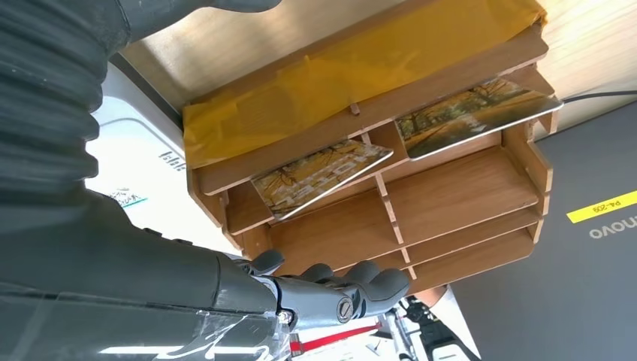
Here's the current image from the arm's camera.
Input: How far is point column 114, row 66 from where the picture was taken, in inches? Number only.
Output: 5.9
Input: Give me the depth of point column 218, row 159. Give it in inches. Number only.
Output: 7.1
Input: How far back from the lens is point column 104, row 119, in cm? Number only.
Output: 16.1
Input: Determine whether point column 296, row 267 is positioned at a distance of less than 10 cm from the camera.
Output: no
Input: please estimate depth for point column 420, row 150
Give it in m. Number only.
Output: 0.124
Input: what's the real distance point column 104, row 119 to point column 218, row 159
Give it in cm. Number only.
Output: 5.9
